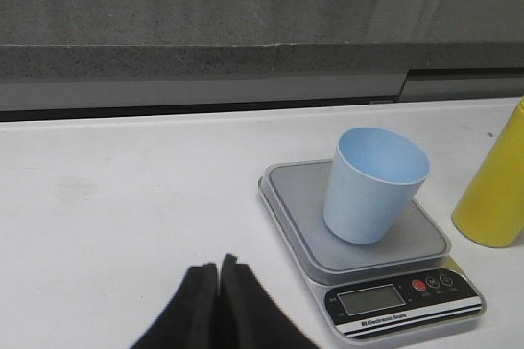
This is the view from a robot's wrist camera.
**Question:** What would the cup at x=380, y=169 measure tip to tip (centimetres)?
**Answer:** 10.1

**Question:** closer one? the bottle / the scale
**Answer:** scale

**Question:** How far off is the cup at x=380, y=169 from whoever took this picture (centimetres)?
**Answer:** 42.1

